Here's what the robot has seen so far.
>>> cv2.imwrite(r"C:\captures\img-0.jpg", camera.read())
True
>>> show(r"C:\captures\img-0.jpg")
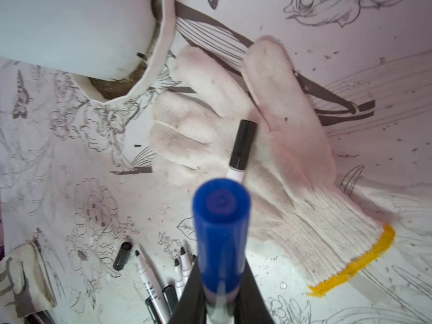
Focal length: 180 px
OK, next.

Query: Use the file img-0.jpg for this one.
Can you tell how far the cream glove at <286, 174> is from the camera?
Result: approximately 13.3cm
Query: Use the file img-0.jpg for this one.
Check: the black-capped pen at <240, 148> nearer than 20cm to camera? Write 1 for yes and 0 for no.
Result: 1
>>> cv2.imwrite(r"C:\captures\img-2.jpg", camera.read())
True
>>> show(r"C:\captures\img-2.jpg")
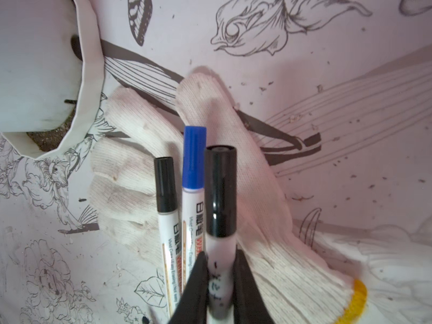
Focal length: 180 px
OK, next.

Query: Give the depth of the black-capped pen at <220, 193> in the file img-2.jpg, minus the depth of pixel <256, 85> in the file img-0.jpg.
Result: -6.7cm
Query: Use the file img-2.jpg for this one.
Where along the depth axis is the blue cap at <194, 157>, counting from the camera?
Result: approximately 10.6cm
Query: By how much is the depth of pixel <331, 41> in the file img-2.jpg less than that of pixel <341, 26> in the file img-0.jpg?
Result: 2.4cm
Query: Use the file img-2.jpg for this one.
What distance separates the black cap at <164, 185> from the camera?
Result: approximately 12.3cm
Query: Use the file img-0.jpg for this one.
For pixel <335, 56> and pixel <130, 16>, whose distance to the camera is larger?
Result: pixel <130, 16>
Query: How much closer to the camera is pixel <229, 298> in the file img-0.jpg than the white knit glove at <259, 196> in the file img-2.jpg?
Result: 4.6cm
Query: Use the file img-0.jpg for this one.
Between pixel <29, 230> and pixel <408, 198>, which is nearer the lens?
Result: pixel <408, 198>
